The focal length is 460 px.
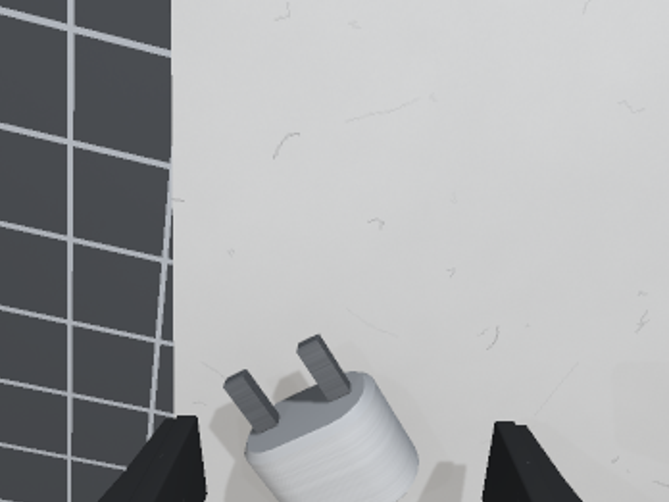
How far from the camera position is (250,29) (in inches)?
4.15

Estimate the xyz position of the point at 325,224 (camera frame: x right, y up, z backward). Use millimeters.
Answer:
(-2, 6, -117)

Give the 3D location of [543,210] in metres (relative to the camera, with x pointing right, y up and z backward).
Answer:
(0.052, 0.010, -0.112)

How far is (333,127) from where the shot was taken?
0.361 ft

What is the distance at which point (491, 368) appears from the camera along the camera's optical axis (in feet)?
0.413

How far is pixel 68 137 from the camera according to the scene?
0.116 m

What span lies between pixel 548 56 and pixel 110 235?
0.374ft

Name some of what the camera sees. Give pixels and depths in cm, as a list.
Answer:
- charger (325,443): 10.6 cm

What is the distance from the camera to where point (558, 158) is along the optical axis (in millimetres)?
109

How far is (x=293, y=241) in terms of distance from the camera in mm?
119

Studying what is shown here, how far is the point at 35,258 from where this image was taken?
4.93 inches

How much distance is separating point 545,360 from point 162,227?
11.0 centimetres

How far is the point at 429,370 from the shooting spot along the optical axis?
0.417ft
